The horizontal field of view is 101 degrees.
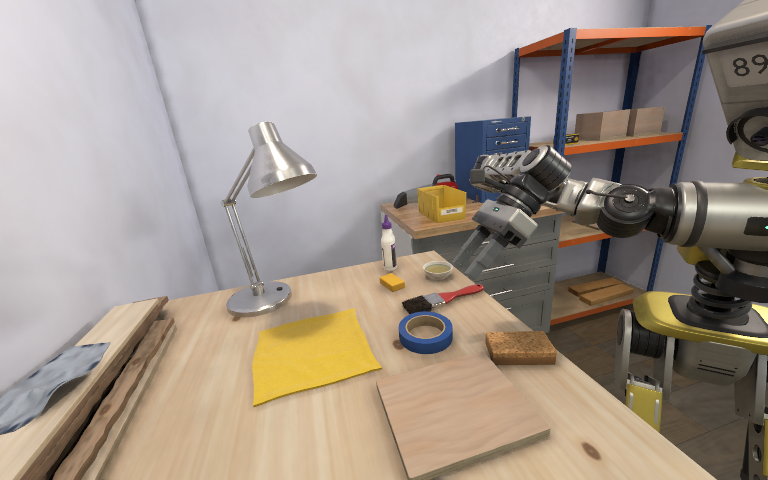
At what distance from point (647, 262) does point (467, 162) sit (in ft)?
5.272

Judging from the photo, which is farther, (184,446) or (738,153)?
(738,153)

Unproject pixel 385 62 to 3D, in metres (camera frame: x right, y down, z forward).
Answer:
(0.008, -0.941, 1.688)

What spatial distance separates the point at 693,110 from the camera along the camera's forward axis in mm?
1868

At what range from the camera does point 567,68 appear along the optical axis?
152.9 centimetres

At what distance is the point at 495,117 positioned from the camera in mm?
1948

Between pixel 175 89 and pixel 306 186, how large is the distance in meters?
0.733

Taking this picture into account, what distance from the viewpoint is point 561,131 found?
162.5cm

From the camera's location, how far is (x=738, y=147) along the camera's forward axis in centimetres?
57.0

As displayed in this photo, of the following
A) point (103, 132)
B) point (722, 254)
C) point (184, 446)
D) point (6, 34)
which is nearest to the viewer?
point (184, 446)

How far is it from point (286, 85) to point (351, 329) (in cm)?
138.2

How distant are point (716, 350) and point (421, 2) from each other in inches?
72.07

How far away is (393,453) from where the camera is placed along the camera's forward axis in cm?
43.9

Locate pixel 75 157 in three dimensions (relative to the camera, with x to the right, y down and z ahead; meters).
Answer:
(-0.797, -0.213, 0.822)

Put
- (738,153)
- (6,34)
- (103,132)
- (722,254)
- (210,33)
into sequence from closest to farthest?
(738,153)
(722,254)
(6,34)
(103,132)
(210,33)

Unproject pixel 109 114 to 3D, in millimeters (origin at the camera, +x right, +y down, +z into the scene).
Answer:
(-874, -400, 1014)

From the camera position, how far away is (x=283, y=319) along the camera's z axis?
0.782 m

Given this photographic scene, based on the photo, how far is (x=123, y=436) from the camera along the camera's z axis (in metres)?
0.501

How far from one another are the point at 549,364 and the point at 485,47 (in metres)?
1.825

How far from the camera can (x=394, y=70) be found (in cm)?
171.2

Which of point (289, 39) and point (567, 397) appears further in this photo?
point (289, 39)

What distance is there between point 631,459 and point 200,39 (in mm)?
1960
